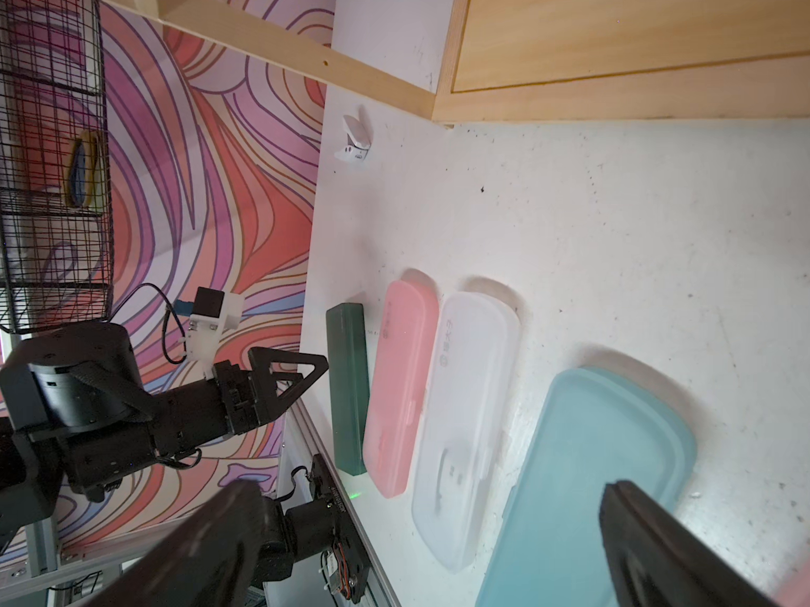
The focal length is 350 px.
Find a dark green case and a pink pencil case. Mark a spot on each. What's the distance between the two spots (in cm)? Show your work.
Dark green case: at (347, 332), depth ~ 44.7 cm
Pink pencil case: at (403, 345), depth ~ 35.5 cm
Gap in the image plane ~ 8.0 cm
Depth gap = 44.7 - 35.5 = 9.2 cm
Straight-line distance = sqrt(gap in the image plane**2 + depth gap**2) = sqrt(8.0**2 + 9.2**2) = 12.2 cm
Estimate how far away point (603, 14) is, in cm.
18.2
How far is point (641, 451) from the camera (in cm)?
17.9
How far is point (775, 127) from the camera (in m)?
0.15
